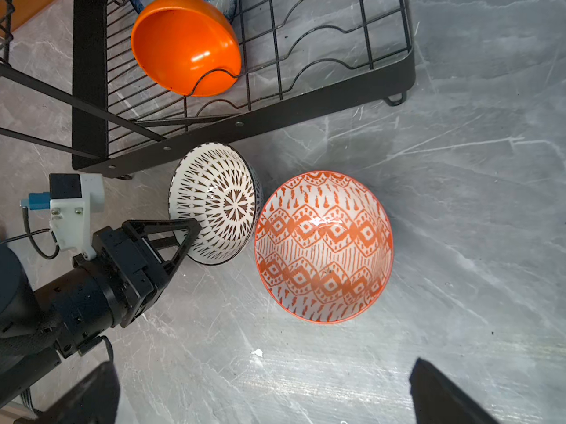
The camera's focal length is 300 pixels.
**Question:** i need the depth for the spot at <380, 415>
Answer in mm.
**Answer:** 270 mm

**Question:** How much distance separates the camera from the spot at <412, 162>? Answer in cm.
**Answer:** 27.5 cm

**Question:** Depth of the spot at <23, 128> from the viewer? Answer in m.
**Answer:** 0.562 m

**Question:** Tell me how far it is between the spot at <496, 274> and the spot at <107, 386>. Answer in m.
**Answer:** 0.272 m

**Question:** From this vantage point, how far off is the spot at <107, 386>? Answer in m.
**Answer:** 0.084 m

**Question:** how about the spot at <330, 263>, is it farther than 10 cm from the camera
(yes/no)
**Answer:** yes

